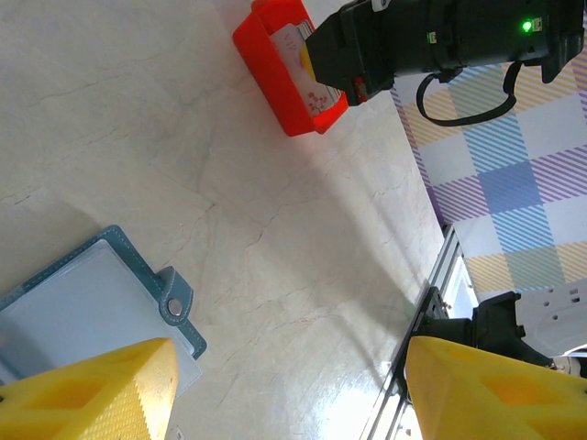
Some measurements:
Is pixel x=341, y=293 farther from the camera than pixel x=564, y=273?
Answer: Nope.
Now determine: pixel x=571, y=323 or pixel x=414, y=60, which is farther from the camera?
Answer: pixel x=571, y=323
Find the distance between pixel x=131, y=210 and the camera. I need it in cm.
Answer: 23
